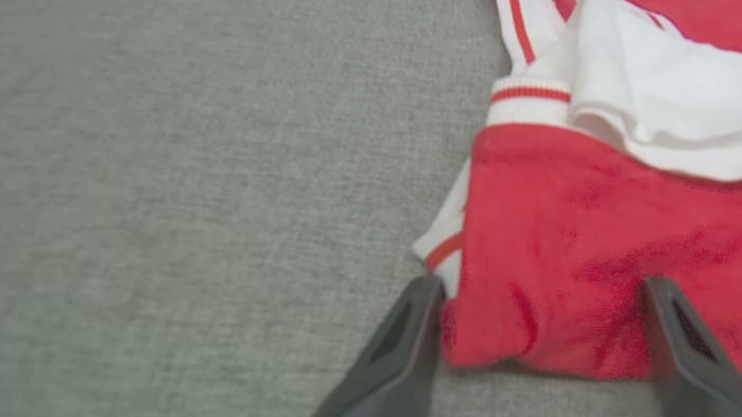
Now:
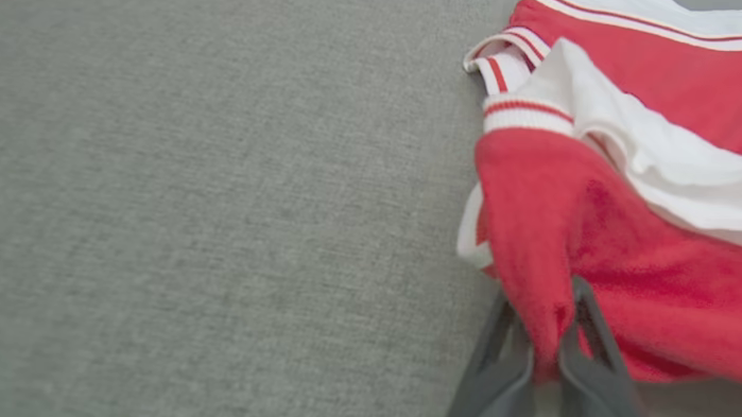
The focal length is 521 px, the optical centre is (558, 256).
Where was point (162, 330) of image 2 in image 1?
out of view
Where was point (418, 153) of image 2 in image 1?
[324, 378]
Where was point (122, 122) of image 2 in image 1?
out of view
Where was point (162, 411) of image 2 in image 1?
out of view
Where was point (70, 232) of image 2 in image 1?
out of view
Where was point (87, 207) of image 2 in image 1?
out of view
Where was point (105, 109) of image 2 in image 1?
out of view
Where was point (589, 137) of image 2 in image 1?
moved
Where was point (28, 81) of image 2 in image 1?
out of view
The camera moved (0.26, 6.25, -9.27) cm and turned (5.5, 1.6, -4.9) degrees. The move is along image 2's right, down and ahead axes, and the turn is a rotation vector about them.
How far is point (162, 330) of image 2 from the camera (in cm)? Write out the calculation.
Match in image 1: out of view, so can't triangulate
Depth ≈ 12.4 cm
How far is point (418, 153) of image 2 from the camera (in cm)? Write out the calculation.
Match in image 1: (324, 378)
Lens distortion: small
With the camera's turn undone = (324, 378) rotated by (-5.5, -1.6, 4.9) degrees = (288, 412)
Disparity in y = 412 - 153 = 259 px
Pixels from centre = 412 - 256 = 156 px
Depth = (focal length * move down - pixels from centre * move ahead) / disparity = (521 * 6.25 - 156 * (-9.27)) / 259 = (3256.25 - (-1446.12)) / 259 = 4702.37 / 259 = 18.2 cm
